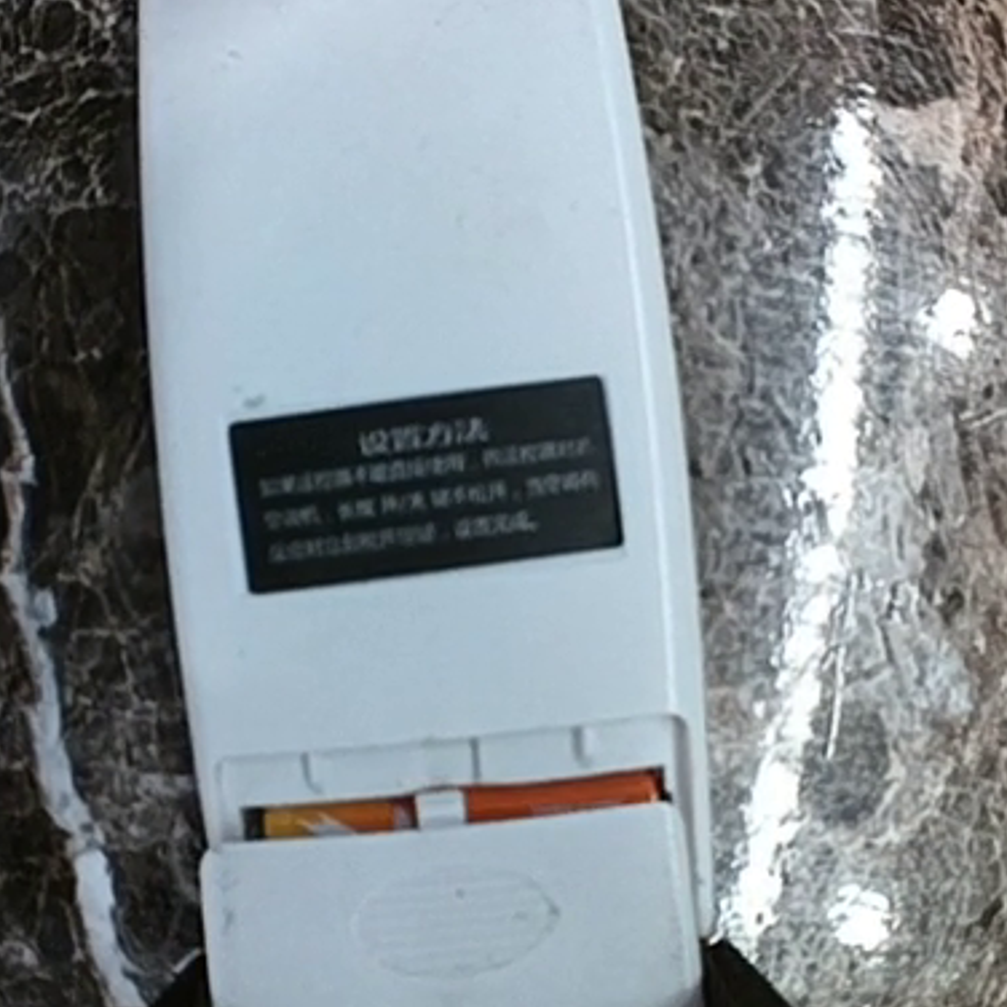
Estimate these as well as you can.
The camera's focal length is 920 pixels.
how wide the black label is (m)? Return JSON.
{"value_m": 0.016}
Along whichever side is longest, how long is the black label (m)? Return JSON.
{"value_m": 0.036}
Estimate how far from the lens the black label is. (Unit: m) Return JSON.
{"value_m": 0.088}
